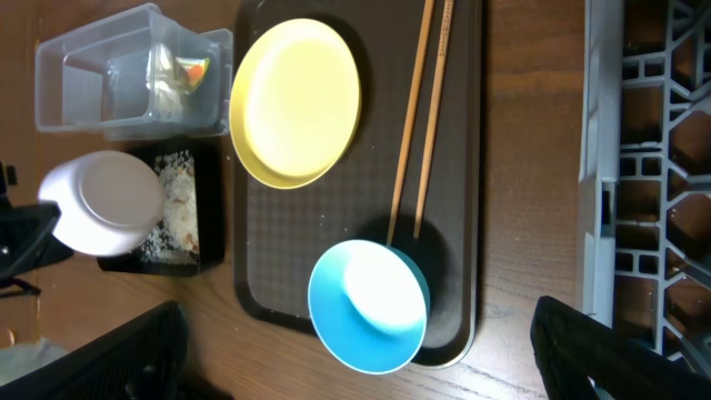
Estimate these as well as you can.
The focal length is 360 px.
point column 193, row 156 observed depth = 45.1 centimetres
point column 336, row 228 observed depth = 38.6 centimetres
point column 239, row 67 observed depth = 42.5 centimetres
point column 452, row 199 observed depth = 32.1 centimetres
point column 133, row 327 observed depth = 7.6 centimetres
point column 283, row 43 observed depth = 40.7 centimetres
